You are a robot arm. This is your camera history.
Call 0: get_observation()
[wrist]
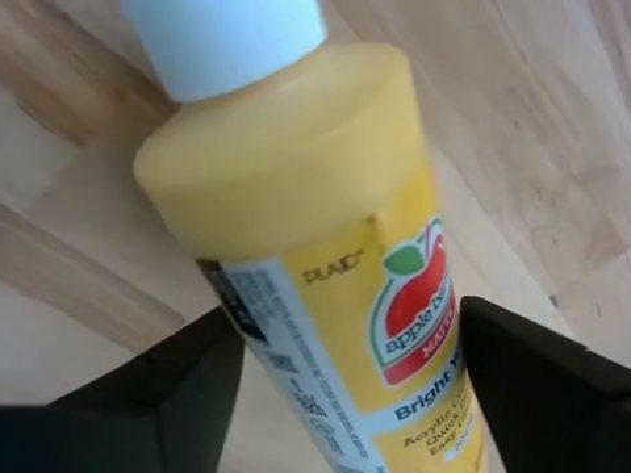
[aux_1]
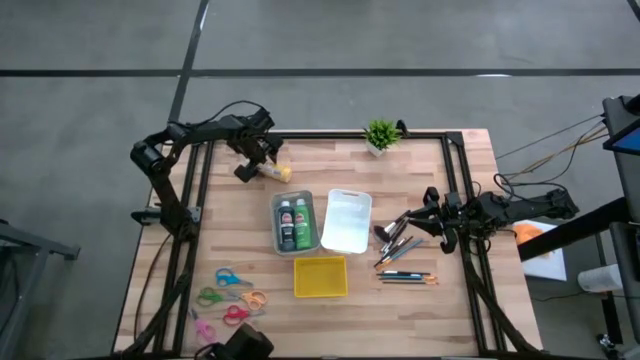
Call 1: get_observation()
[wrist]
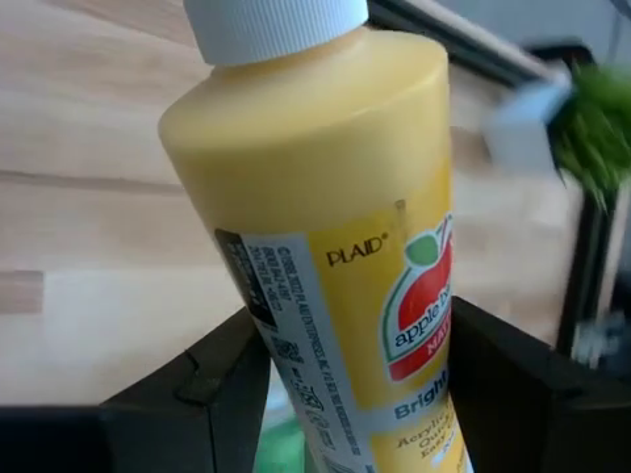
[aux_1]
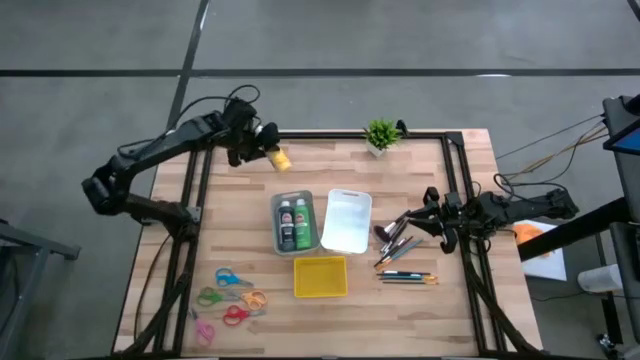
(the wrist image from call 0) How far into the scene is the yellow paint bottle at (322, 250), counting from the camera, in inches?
2.6 in.
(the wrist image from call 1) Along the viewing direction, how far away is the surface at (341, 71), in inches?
2.4 in.
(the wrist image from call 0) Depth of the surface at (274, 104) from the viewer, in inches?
2.5 in.
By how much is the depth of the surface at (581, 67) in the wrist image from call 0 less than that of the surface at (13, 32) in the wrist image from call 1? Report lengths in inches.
3.8 in.
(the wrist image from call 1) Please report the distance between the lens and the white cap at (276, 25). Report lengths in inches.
2.3 in.
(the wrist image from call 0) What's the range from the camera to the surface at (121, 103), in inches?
3.7 in.
